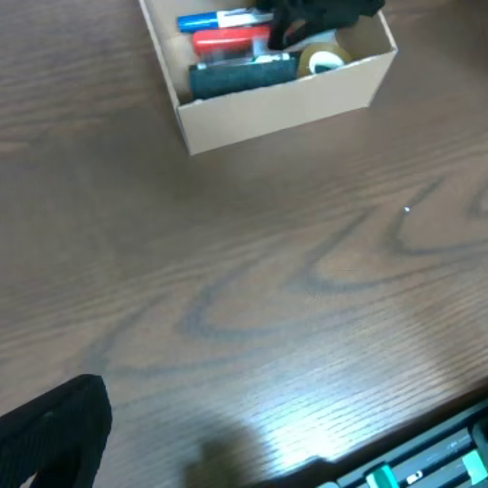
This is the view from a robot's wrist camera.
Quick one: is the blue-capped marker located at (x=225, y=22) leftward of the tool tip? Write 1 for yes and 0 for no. 1
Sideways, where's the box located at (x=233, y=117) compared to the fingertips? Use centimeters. Left 6.4 centimeters
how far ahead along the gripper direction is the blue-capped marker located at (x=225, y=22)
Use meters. Roughly 0.411 meters
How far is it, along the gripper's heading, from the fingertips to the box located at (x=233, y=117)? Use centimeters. Roughly 31.6 centimeters
